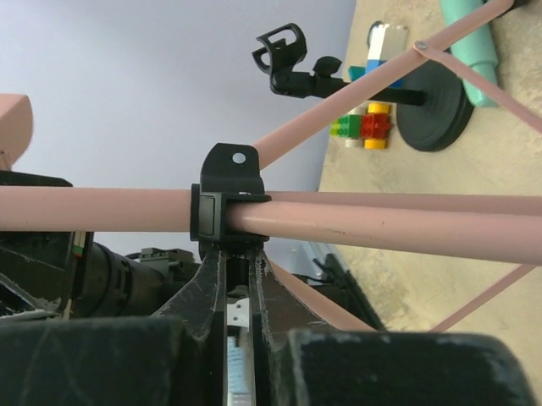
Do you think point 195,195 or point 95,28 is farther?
point 95,28

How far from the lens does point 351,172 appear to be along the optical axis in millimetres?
626

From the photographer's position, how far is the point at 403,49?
48.1cm

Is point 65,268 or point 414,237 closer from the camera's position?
point 414,237

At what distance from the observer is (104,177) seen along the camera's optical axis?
0.733 metres

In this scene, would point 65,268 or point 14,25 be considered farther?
point 14,25

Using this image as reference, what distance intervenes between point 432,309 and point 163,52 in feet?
1.926

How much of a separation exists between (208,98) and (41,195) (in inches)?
23.54

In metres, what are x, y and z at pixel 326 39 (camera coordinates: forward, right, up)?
(0.696, 0.102, 0.305)

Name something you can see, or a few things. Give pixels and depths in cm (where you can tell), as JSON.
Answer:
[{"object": "black collar", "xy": [226, 207], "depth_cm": 13.8}, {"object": "mint-green microphone", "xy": [470, 59]}, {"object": "black mic stand", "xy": [432, 105], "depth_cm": 40.2}]

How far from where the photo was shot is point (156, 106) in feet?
2.268

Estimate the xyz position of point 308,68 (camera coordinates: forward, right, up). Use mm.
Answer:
(713, 70, 258)

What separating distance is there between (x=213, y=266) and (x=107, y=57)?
64.5 cm

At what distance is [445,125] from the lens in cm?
38.5

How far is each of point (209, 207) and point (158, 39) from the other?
1.985 feet

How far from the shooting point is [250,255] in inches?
5.46

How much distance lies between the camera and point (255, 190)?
143 mm

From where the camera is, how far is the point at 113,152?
714 millimetres
